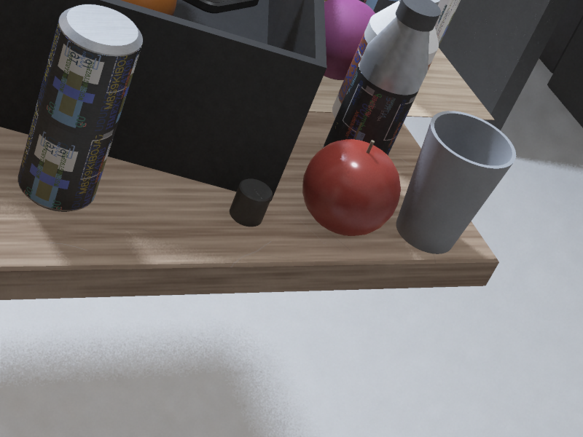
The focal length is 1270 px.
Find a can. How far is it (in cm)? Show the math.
Pixel: (79, 106)
Edge pixels: (53, 209), (106, 7)
Size in pixels = sqrt((106 - 53)^2 + (209 - 7)^2) = 209 px
Actual size ≈ 13.9 cm
Distance from the camera = focal length * actual size / size in pixels = 1270 * 13.9 / 209 = 84.5 cm
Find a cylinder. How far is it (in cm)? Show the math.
Pixel: (251, 202)
Edge pixels: (242, 225), (259, 181)
Size in pixels = sqrt((259 - 242)^2 + (225 - 181)^2) = 47 px
Actual size ≈ 3.4 cm
Distance from the camera = focal length * actual size / size in pixels = 1270 * 3.4 / 47 = 91.9 cm
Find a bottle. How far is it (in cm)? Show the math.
Pixel: (388, 78)
Edge pixels: (358, 65), (418, 92)
Size in pixels = sqrt((418 - 358)^2 + (92 - 65)^2) = 66 px
Actual size ≈ 4.8 cm
Distance from the camera = focal length * actual size / size in pixels = 1270 * 4.8 / 66 = 92.4 cm
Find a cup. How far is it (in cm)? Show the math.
Pixel: (452, 179)
Edge pixels: (433, 253), (480, 119)
Size in pixels = sqrt((480 - 433)^2 + (253 - 119)^2) = 142 px
Actual size ≈ 10.6 cm
Distance from the camera = focal length * actual size / size in pixels = 1270 * 10.6 / 142 = 94.8 cm
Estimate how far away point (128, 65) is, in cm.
78.3
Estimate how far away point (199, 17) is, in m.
1.100
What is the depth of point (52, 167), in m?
0.817
